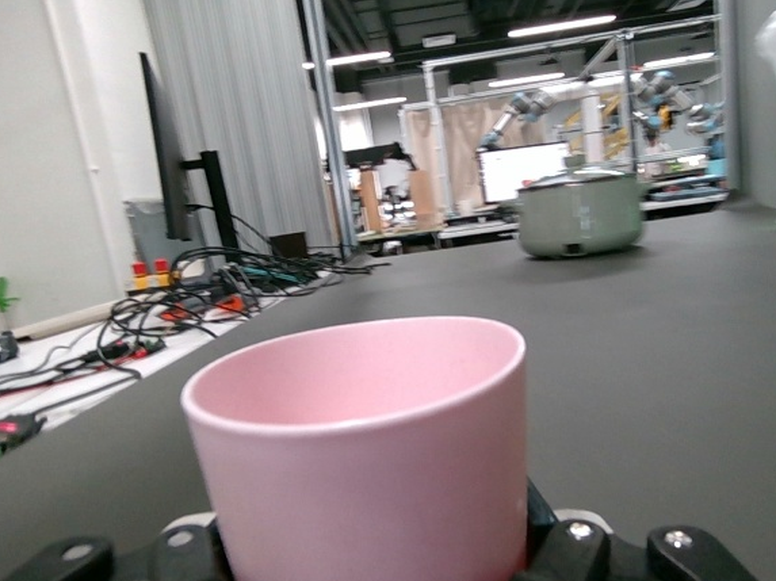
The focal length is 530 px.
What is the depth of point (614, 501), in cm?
22.0
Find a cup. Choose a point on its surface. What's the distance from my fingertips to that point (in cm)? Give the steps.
Where the fingertips would meet: at (398, 501), depth ≈ 16.4 cm
Cup: at (362, 447), depth ≈ 8.1 cm
Forward = object depth - fingertip depth = 8.1 - 16.4 = -8.3 cm
Right of the fingertips ≈ 0.0 cm
Down from the fingertips ≈ -4.0 cm
Distance = √(forward² + right² + down²) = √((-8.3)² + 0.0² + (-4.0)²) = 9.2 cm
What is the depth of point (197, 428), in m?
0.09
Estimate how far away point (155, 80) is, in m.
0.93
